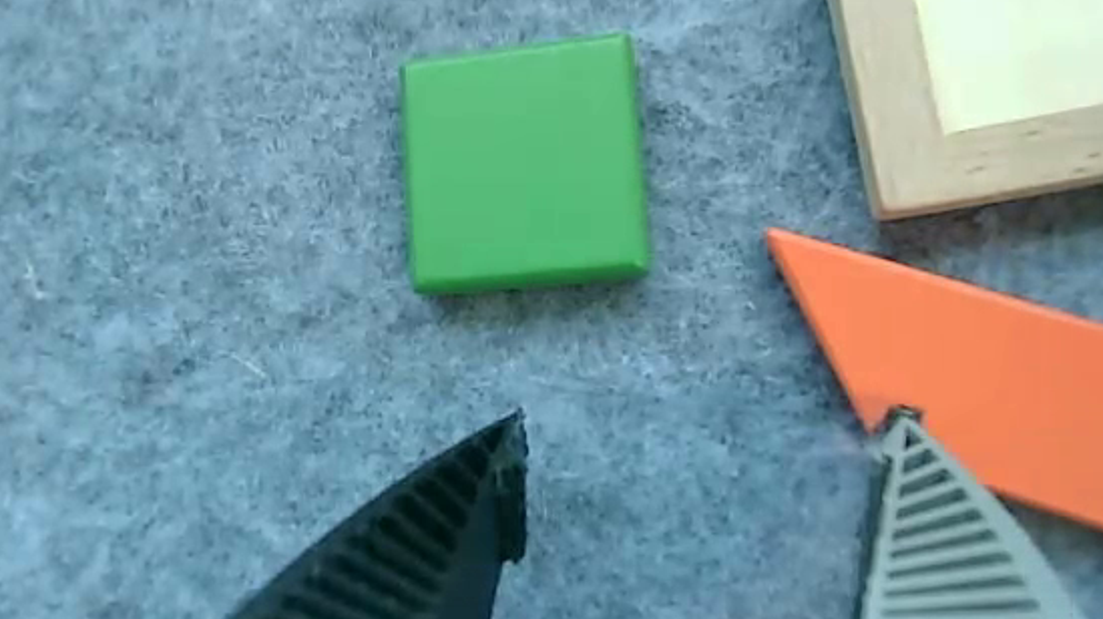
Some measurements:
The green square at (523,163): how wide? 34 mm
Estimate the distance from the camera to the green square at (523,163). 129 mm
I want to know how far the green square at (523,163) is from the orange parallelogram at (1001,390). 70 mm
